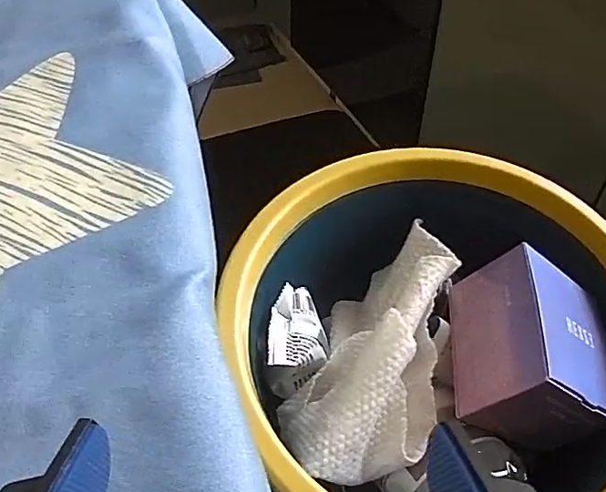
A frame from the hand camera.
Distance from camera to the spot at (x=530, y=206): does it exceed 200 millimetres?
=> Yes.
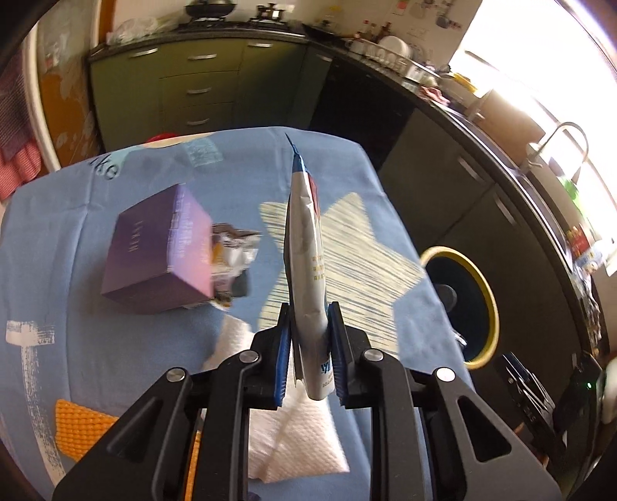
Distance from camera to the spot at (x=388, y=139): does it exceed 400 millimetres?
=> Yes.
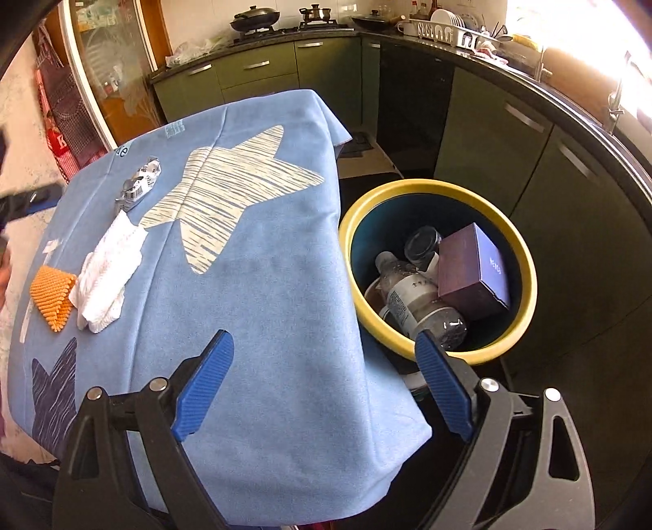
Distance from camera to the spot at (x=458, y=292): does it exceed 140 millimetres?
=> Yes.
